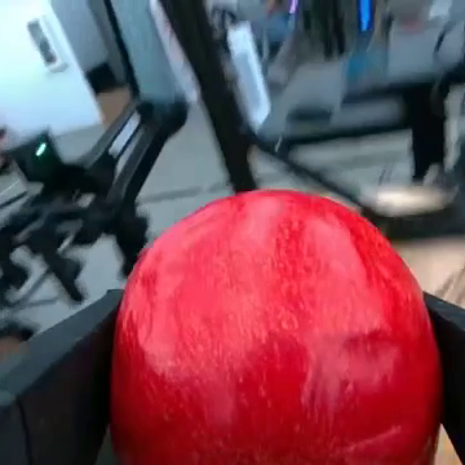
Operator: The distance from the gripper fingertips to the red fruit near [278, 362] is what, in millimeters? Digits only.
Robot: 38
